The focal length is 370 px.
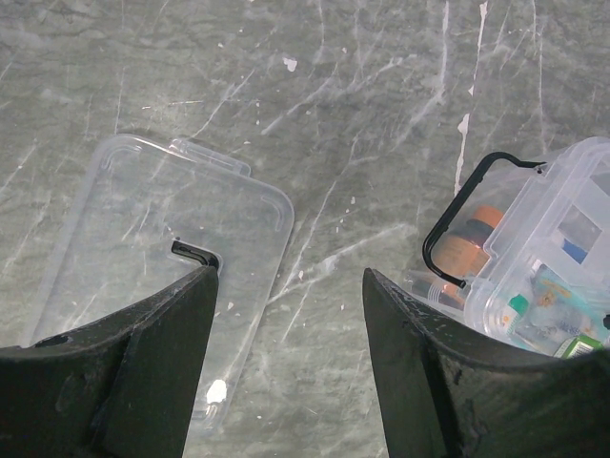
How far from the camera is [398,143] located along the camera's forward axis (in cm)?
35.2

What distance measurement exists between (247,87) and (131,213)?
0.148 meters

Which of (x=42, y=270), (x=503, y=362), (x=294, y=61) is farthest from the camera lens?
(x=294, y=61)

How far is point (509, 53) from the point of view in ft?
1.226

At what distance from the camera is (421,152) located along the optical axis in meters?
0.356

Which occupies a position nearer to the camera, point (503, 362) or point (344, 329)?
point (503, 362)

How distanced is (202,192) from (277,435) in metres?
0.225

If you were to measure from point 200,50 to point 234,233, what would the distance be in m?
0.163

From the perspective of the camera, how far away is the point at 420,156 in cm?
35.6

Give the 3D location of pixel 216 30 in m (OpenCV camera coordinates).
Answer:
(-0.077, -0.177, 0.326)

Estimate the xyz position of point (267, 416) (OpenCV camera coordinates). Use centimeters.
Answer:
(-3.2, 16.4, 32.9)

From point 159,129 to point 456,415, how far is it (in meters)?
0.315

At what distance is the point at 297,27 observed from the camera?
33.8cm

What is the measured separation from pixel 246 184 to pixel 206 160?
4.0cm

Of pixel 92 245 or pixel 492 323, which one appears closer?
pixel 492 323

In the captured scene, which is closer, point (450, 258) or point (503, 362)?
point (503, 362)

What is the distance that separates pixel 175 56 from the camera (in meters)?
0.320

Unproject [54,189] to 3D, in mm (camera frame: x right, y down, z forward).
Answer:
(-204, -34, 303)

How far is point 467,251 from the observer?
31.7 centimetres

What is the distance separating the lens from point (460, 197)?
354mm

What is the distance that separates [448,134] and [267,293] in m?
0.230

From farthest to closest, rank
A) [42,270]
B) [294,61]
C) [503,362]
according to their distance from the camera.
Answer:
[294,61]
[42,270]
[503,362]

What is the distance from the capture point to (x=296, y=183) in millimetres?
336
